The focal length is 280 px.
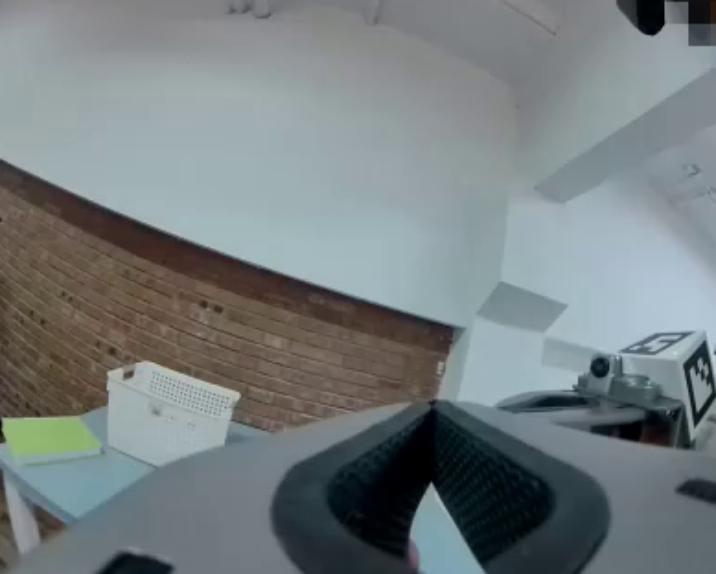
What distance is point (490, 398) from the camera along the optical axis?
42.04 inches

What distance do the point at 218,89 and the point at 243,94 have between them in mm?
146

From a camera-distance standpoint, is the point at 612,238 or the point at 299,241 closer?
the point at 299,241

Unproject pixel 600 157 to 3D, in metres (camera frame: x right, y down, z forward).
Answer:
(0.925, -0.515, 0.748)

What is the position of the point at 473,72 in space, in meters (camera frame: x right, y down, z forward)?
(0.681, -1.405, 1.397)

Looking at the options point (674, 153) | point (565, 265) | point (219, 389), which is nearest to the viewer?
point (219, 389)

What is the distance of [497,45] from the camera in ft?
4.024

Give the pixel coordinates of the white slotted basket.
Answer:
[170, 405]

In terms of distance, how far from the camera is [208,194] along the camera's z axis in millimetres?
1123

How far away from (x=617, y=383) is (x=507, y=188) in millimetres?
1173

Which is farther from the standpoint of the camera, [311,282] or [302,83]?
[302,83]

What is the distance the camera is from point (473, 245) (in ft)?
3.983

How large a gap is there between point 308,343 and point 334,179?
0.720 meters

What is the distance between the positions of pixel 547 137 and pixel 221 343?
1.782 m

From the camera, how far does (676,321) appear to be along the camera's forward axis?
1.314 meters

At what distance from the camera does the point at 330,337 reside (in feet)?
4.070

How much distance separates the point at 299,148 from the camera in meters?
1.193

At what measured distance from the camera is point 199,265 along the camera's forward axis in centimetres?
121.7
